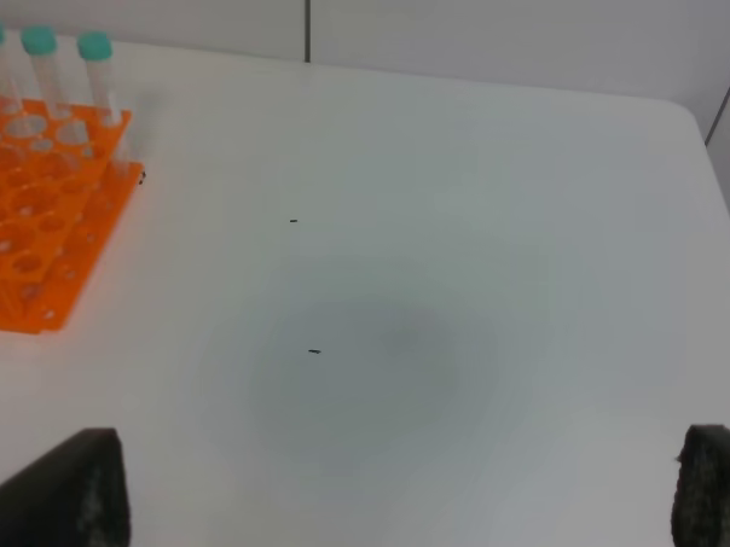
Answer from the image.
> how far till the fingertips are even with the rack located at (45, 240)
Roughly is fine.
The rack located at (45, 240): 13in.
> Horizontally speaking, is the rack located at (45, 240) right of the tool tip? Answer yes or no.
No.
